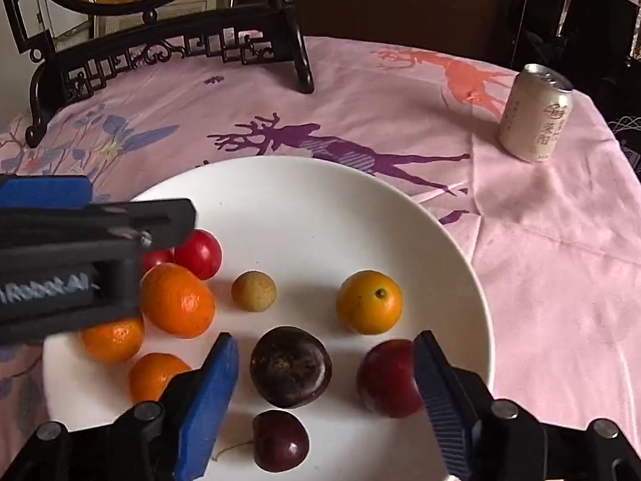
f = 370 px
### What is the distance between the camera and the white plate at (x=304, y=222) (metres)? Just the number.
0.252

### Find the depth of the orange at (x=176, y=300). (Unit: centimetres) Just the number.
16.8

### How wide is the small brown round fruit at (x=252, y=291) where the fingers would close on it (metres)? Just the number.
0.026

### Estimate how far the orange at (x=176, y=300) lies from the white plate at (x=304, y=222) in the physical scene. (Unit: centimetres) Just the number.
11.1

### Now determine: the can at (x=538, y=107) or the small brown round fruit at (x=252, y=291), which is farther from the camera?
can

